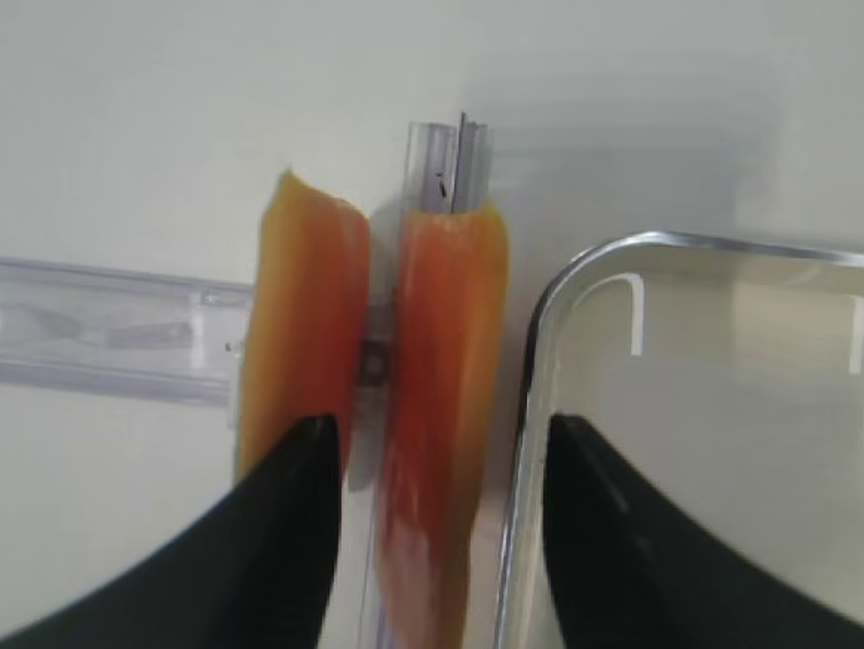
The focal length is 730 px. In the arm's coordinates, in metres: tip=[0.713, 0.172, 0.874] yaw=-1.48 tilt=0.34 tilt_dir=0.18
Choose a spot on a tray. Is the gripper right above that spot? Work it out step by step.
Tray: at (524, 444)
Spot straight below the gripper: (442, 445)
Gap right in the picture ≈ 0.021 m
Gap up in the picture ≈ -0.020 m
Picture right, in the arm's axes = (cos(yaw), sin(yaw)) = (cos(-1.48), sin(-1.48)) = (0.091, -0.996)
Picture up, in the arm's axes = (-sin(yaw), cos(yaw)) = (0.996, 0.091)
Move = gap right × picture right + gap up × picture up = 0.021 × (0.091, -0.996) + (-0.020) × (0.996, 0.091) = (-0.018, -0.023) m
New position = tip + move = (0.713, 0.172) + (-0.018, -0.023) = (0.695, 0.149) m
Distance to move = √((-0.018)² + (-0.023)²) = 0.029 m
Lined up (within 0.02 m)? 0.029 ≥ 0.02, so no
